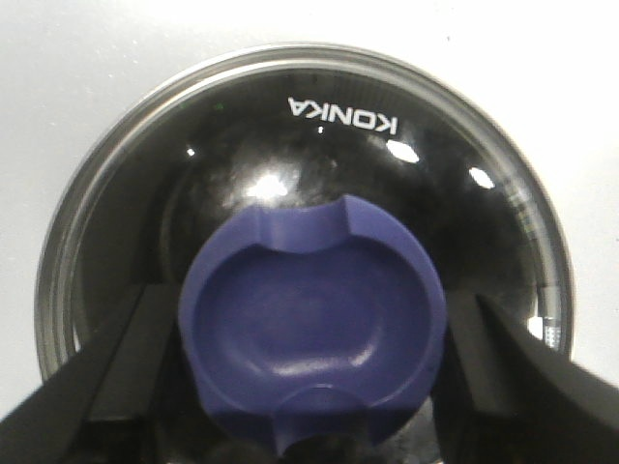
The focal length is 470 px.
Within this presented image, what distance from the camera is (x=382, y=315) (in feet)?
0.30

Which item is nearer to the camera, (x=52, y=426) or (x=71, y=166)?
(x=52, y=426)

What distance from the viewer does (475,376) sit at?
8.3 centimetres

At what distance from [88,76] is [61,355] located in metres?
0.16

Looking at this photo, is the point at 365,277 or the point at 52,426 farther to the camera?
the point at 365,277

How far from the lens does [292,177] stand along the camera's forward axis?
169mm

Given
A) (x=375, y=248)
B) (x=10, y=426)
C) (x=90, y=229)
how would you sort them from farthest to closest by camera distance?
(x=90, y=229), (x=375, y=248), (x=10, y=426)

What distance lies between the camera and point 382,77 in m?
0.17

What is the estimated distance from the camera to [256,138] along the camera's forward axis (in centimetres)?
17.0

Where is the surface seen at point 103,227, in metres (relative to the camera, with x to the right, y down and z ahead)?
(-0.071, 0.006, 0.164)

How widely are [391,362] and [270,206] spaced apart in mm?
90

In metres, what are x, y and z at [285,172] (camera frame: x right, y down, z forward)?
(-0.009, -0.014, 0.169)

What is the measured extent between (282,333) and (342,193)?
8.5 centimetres

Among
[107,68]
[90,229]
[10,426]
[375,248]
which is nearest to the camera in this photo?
[10,426]

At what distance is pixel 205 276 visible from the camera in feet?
0.28

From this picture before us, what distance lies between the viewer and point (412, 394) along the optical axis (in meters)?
0.09

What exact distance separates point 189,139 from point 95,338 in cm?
9.8

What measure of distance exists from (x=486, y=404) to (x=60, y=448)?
6.3 centimetres

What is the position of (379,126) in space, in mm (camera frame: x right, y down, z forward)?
(25, -30, 170)

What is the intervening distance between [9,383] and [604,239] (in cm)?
33.9

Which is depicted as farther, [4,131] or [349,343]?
[4,131]

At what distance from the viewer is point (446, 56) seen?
258 millimetres

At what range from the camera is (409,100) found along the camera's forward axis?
17.0cm
